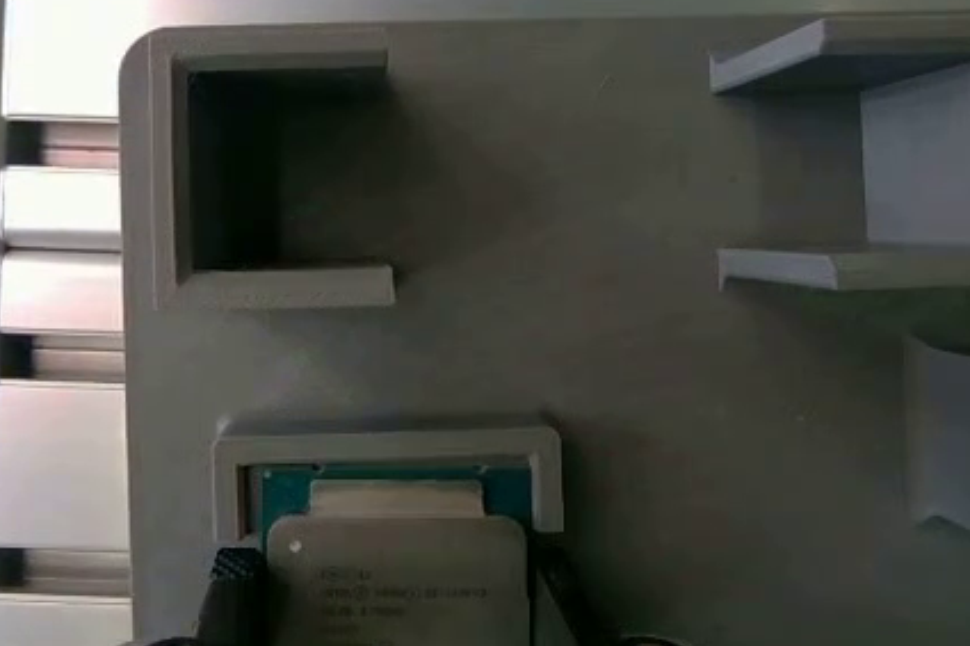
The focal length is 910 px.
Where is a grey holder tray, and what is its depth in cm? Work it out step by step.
Position in the image: (548, 181)
Endpoints: (607, 21), (607, 608)
Size in the image = 608 - 21 = 587 px
True size ≈ 10.6 cm
Depth = focal length * true size / size in the image = 910 * 10.6 / 587 = 16.4 cm
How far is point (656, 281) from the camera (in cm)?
16.2
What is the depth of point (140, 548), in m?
0.16
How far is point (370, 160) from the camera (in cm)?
16.3
